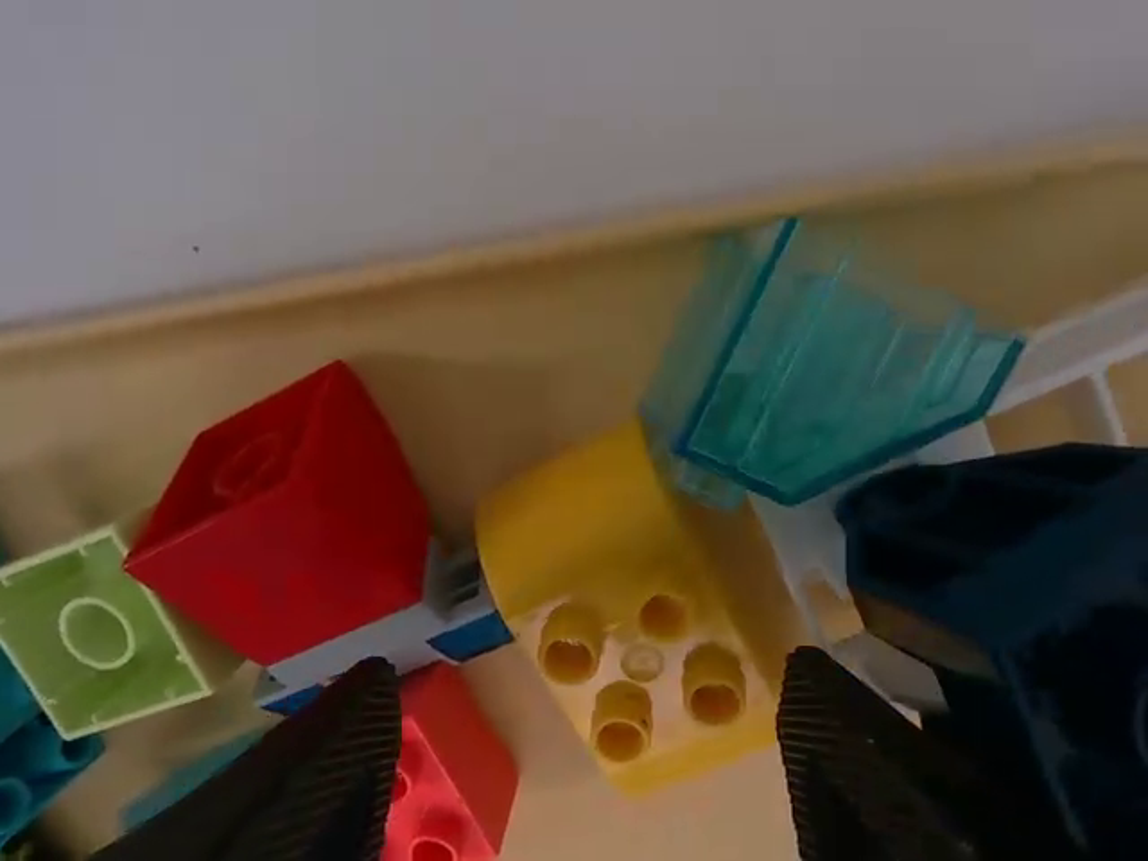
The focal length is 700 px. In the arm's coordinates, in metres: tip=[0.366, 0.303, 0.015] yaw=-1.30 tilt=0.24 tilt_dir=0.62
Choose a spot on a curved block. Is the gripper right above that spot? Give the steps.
Curved block: at (573, 521)
Going straight down, the gripper lands at: (600, 639)
Gap right in the image ≈ -0.004 m
Gap up in the image ≈ 0.018 m
Image right, in the arm's axes = (cos(yaw), sin(yaw)) = (cos(-1.30), sin(-1.30)) = (0.267, -0.964)
Image up, in the arm's axes = (-sin(yaw), cos(yaw)) = (0.964, 0.267)
Move = gap right × image right + gap up × image up = -0.004 × (0.267, -0.964) + 0.018 × (0.964, 0.267) = (0.016, 0.009) m
New position = tip + move = (0.366, 0.303) + (0.016, 0.009) = (0.382, 0.312) m
Length of the move = √(0.016² + 0.009²) = 0.018 m
Lined up (within 0.02 m)? 0.018 < 0.02, so yes
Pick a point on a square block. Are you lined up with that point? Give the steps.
Square block: at (97, 630)
Going straight down, the gripper lands at: (600, 639)
Gap right in the image ≈ -0.086 m
Gap up in the image ≈ -0.003 m
Image right, in the arm's axes = (cos(yaw), sin(yaw)) = (cos(-1.30), sin(-1.30)) = (0.267, -0.964)
Image up, in the arm's axes = (-sin(yaw), cos(yaw)) = (0.964, 0.267)
Move = gap right × image right + gap up × image up = -0.086 × (0.267, -0.964) + (-0.003) × (0.964, 0.267) = (-0.026, 0.082) m
New position = tip + move = (0.366, 0.303) + (-0.026, 0.082) = (0.340, 0.385) m
Length of the move = √((-0.026)² + 0.082²) = 0.086 m
Lined up (within 0.02 m)? 0.086 ≥ 0.02, so no
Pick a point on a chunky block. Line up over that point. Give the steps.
Chunky block: at (295, 530)
Going straight down, the gripper lands at: (600, 639)
Gap right in the image ≈ -0.043 m
Gap up in the image ≈ 0.019 m
Image right, in the arm's axes = (cos(yaw), sin(yaw)) = (cos(-1.30), sin(-1.30)) = (0.267, -0.964)
Image up, in the arm's axes = (-sin(yaw), cos(yaw)) = (0.964, 0.267)
Move = gap right × image right + gap up × image up = -0.043 × (0.267, -0.964) + 0.019 × (0.964, 0.267) = (0.007, 0.047) m
New position = tip + move = (0.366, 0.303) + (0.007, 0.047) = (0.373, 0.350) m
Length of the move = √(0.007² + 0.047²) = 0.048 m
Lined up already (within 0.02 m)? 0.048 ≥ 0.02, so no
